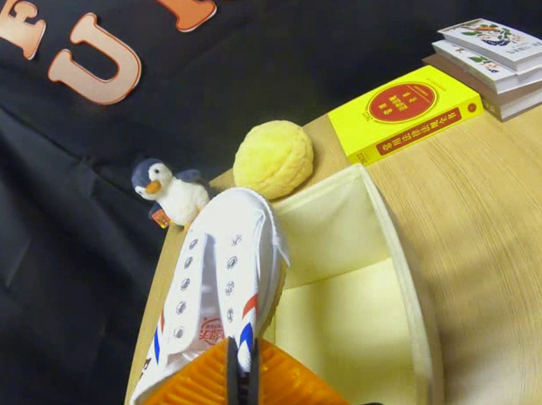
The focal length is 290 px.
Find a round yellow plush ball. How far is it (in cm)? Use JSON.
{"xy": [272, 166], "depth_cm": 47.0}
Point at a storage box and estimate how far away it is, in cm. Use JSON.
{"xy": [350, 326], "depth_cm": 29.7}
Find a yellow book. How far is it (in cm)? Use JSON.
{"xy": [420, 104], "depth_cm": 37.0}
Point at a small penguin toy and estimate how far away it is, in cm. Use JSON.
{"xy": [180, 192], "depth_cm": 64.6}
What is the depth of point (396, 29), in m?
0.442
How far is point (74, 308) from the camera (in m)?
0.817
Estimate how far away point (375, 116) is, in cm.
43.5
